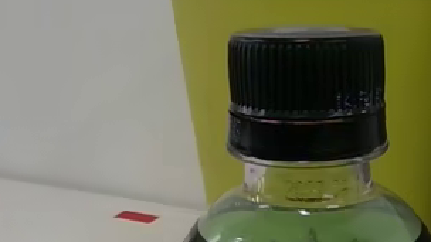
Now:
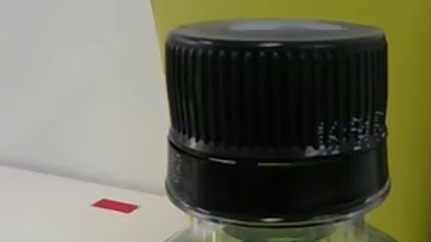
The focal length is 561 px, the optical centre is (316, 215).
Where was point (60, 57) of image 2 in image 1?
[82, 79]
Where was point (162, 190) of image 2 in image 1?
[179, 202]
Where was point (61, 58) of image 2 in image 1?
[84, 80]
